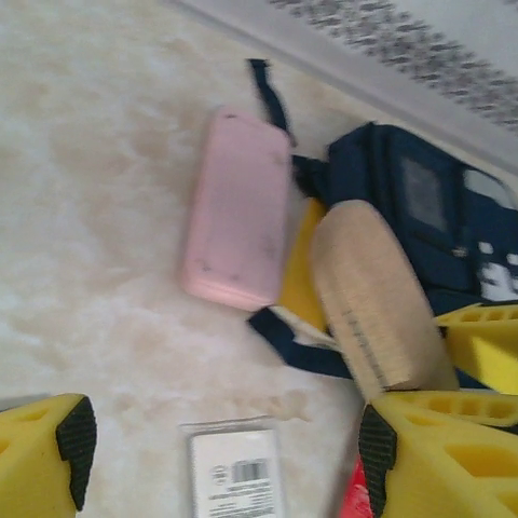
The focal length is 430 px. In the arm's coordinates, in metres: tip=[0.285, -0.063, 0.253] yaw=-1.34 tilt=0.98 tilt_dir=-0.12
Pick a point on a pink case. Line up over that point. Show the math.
Pink case: pixel (241, 221)
Where the gripper would land: (67, 445)
Error right in the picture ≈ 0.119 m
Error up in the picture ≈ 0.190 m
Picture right, in the arm's axes = (cos(yaw), sin(yaw)) = (cos(-1.34), sin(-1.34)) = (0.229, -0.973)
Picture up, in the arm's axes = (-sin(yaw), cos(yaw)) = (0.973, 0.229)
Move = error right * picture right + error up * picture up = 0.119 * (0.229, -0.973) + 0.190 * (0.973, 0.229) = (0.212, -0.072) m
Target = tip + move = (0.285, -0.063) + (0.212, -0.072) = (0.497, -0.135) m
Length of the move = sqrt(0.212^2 + (-0.072)^2) = 0.224 m
Already lined up (within 0.02 m)? 0.224 >= 0.02, so no
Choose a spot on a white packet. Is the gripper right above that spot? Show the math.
White packet: pixel (233, 475)
Where the gripper would land: (67, 445)
Error right in the picture ≈ 0.125 m
Error up in the picture ≈ -0.019 m
Picture right, in the arm's axes = (cos(yaw), sin(yaw)) = (cos(-1.34), sin(-1.34)) = (0.229, -0.973)
Picture up, in the arm's axes = (-sin(yaw), cos(yaw)) = (0.973, 0.229)
Move = error right * picture right + error up * picture up = 0.125 * (0.229, -0.973) + (-0.019) * (0.973, 0.229) = (0.010, -0.126) m
Target = tip + move = (0.285, -0.063) + (0.010, -0.126) = (0.295, -0.189) m
Length of the move = sqrt(0.010^2 + (-0.126)^2) = 0.126 m
Lined up (within 0.02 m)? 0.126 >= 0.02, so no
